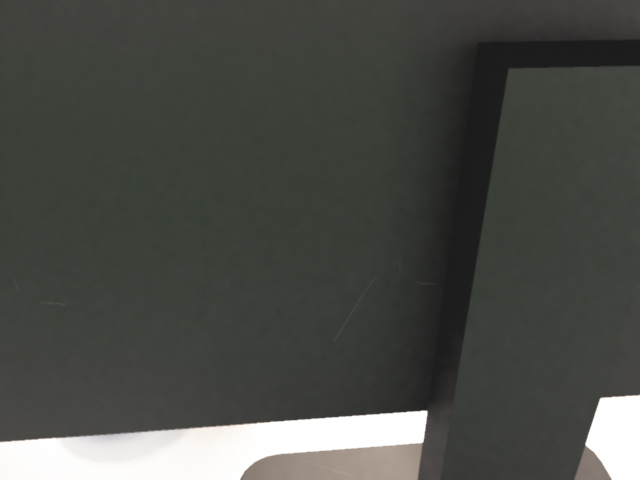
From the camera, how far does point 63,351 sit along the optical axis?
0.771ft

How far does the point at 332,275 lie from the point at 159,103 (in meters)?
0.082

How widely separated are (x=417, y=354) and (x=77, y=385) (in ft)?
0.416

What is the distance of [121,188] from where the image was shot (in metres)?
0.205

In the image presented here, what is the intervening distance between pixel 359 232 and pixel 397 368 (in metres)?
0.065

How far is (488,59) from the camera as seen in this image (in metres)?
0.184

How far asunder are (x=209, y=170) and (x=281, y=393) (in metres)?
0.098

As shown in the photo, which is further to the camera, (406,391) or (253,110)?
(406,391)

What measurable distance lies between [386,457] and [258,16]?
0.973 ft

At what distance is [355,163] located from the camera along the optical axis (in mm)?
209

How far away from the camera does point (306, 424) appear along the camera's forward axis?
43.5 centimetres

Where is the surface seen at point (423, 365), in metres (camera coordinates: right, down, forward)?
(0.040, 0.049, 0.258)

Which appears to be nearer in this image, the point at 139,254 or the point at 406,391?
the point at 139,254

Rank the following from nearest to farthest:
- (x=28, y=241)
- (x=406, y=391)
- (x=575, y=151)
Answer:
1. (x=575, y=151)
2. (x=28, y=241)
3. (x=406, y=391)

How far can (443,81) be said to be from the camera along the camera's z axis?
19.8cm

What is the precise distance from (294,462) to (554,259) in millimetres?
246

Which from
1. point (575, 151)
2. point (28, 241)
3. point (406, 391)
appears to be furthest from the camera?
point (406, 391)

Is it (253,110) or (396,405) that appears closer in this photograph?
(253,110)

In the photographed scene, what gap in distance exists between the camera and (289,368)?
251mm

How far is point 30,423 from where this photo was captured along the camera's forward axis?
251mm

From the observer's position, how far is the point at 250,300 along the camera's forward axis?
0.762 feet

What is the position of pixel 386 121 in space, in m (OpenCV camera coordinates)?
(0.020, -0.036, 0.203)

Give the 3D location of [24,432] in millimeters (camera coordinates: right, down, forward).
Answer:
(-112, 73, 253)
